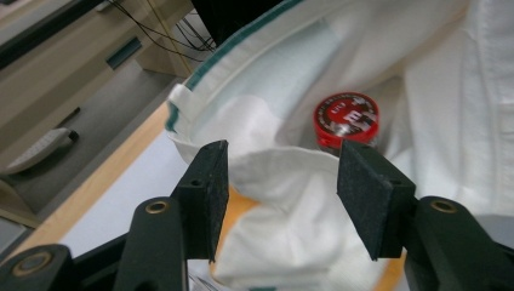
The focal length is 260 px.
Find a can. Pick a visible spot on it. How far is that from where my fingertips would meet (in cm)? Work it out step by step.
Where the fingertips would meet: at (279, 162), depth ≈ 11.4 cm
Can: at (344, 118), depth ≈ 25.8 cm
Ahead = object depth − fingertip depth = 25.8 − 11.4 = 14.4 cm
Right of the fingertips ≈ 7.6 cm
Down from the fingertips ≈ -3.4 cm
Distance = √(ahead² + right² + down²) = √(14.4² + 7.6² + (-3.4)²) = 16.6 cm
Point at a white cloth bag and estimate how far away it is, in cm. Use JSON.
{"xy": [449, 75], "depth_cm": 29.5}
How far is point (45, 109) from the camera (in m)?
1.181
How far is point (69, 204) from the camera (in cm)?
44.5
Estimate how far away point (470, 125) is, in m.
0.218
